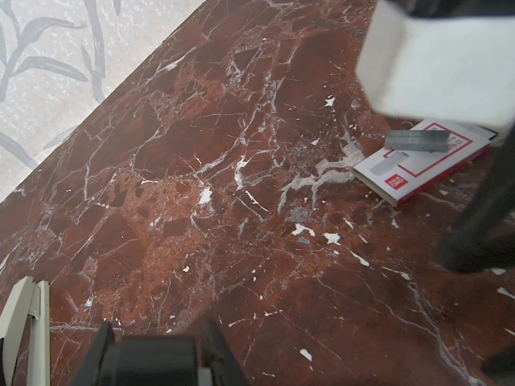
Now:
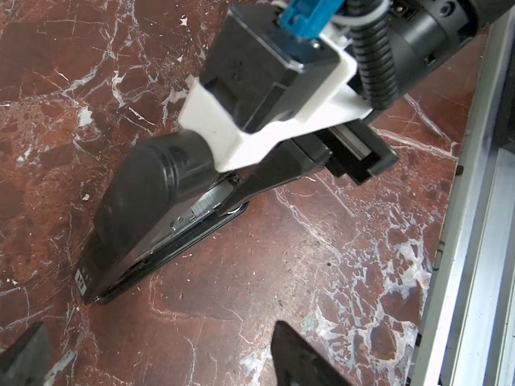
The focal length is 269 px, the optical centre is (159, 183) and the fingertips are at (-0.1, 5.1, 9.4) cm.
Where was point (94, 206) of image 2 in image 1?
[189, 281]
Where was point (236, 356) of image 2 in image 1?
out of view
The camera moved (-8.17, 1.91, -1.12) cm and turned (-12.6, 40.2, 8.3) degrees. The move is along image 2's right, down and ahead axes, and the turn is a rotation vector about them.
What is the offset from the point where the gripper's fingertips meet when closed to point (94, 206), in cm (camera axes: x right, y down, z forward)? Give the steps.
Same point in image 1: (189, 281)
Lens distortion: small
Without the rotation = (189, 281) rotated by (12.6, -40.2, -8.3) degrees = (-4, 236)
Parallax in x = -4 - 94 = -98 px
Pixels from centre = -4 - 159 = -163 px
Depth = (focal length * move right - pixels from centre * move ahead) / parallax = (269 * (-8.17) - (-163) * (-1.12)) / (-98) = (-2197.73 - 182.56) / (-98) = -2380.29 / (-98) = 24.3 cm
Right of the camera = (x - centre x) * depth / focal length = (94 - 159) * 24.3 / 269 = -5.9 cm
Down from the camera = (y - centre y) * depth / focal length = (206 - 183) * 24.3 / 269 = 2.1 cm
From the fingertips = (right, down, depth) - fingertips = (-5.9, 2.1, 24.3) - (-0.1, 5.1, 9.4) = (-5.8, -3.0, 14.9) cm
Would closing now pinch that exact spot? no
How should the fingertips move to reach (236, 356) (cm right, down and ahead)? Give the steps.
Same point in image 1: out of view, so can't triangulate
Depth by eye ~ 20.7 cm
Right of the camera ~ 5.9 cm
Down from the camera ~ 12.4 cm
From the fingertips = (right, down, depth) - fingertips = (5.9, 12.4, 20.7) - (-0.1, 5.1, 9.4) = (6.0, 7.3, 11.3) cm
Would closing now pinch that exact spot? no
